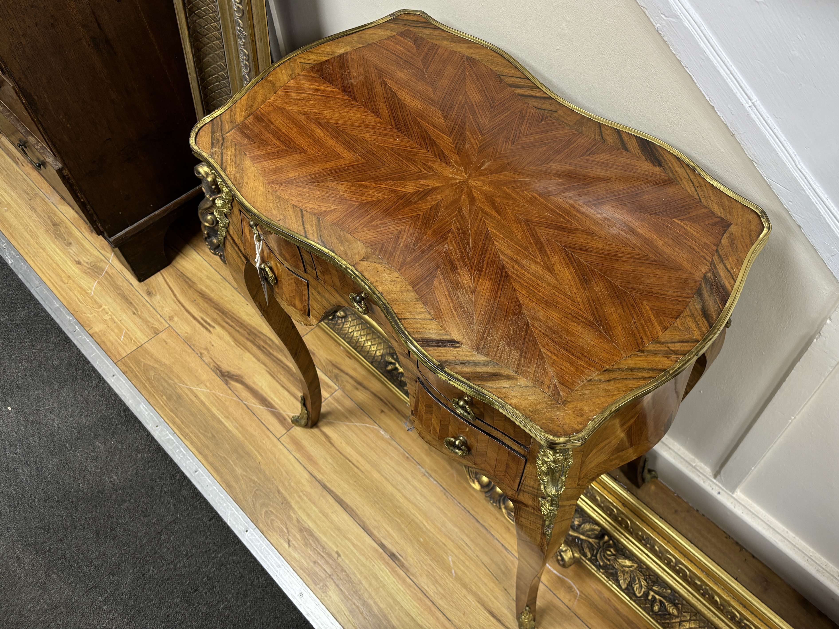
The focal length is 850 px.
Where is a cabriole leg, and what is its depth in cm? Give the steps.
Location: (281, 330)
Endpoints: (230, 239), (317, 419)
Apparent span = sqrt((317 - 230)^2 + (419 - 239)^2) = 200 px
Actual span ≈ 31.7 cm
Distance from the camera = focal length * actual span / apparent span = 850 * 31.7 / 200 = 134.7 cm
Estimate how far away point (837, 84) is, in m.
0.912
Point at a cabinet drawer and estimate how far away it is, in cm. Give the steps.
Location: (473, 438)
Endpoints: (412, 399), (520, 480)
Apparent span = sqrt((520 - 412)^2 + (480 - 399)^2) = 135 px
Actual span ≈ 15.7 cm
Distance from the camera = focal length * actual span / apparent span = 850 * 15.7 / 135 = 98.9 cm
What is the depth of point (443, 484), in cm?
153.7
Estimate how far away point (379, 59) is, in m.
1.195
